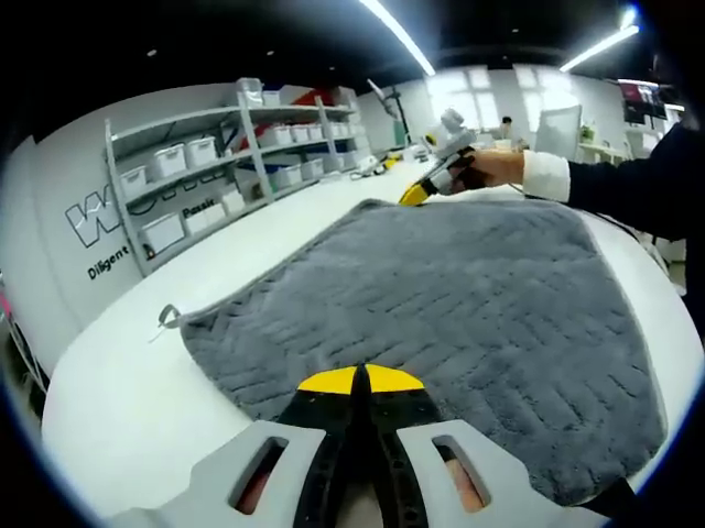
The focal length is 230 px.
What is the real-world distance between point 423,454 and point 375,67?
5405mm

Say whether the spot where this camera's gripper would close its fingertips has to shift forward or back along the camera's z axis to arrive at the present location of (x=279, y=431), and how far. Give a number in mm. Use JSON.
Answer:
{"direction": "back", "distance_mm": 68}

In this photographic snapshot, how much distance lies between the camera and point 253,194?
2813 millimetres

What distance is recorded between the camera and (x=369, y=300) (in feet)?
0.58

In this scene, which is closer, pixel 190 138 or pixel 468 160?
pixel 468 160

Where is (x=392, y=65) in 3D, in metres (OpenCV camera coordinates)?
(0.754, -4.144, 3.527)

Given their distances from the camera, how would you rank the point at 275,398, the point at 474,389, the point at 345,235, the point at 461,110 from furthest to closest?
the point at 461,110 > the point at 345,235 > the point at 275,398 > the point at 474,389

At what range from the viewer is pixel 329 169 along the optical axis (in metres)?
3.67

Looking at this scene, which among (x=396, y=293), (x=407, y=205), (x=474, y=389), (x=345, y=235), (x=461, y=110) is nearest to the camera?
(x=474, y=389)

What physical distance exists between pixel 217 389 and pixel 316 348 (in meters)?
0.08

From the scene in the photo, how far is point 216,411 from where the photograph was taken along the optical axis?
0.361 feet

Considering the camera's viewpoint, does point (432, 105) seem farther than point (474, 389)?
Yes

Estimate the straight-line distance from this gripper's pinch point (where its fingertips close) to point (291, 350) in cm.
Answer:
4.8

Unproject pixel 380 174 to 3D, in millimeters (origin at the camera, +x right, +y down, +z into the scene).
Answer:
(108, -404, 1001)

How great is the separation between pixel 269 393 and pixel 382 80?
242.47 inches

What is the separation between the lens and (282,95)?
3204 millimetres

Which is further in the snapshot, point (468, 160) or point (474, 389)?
point (468, 160)

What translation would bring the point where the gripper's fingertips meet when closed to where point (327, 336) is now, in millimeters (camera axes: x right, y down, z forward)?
(-17, -1, 29)

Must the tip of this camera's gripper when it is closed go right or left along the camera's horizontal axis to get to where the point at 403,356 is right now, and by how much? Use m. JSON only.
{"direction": "right", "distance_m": 0.029}

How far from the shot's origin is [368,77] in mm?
4013

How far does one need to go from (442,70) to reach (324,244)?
6.12 m

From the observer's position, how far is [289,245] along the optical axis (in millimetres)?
379

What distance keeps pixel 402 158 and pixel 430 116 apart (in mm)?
4570

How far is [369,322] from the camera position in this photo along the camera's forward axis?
0.16 metres

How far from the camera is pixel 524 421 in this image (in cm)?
6.5

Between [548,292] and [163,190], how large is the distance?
9.224 ft

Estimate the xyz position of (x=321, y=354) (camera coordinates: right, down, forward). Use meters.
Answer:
(-0.022, 0.057, 0.138)
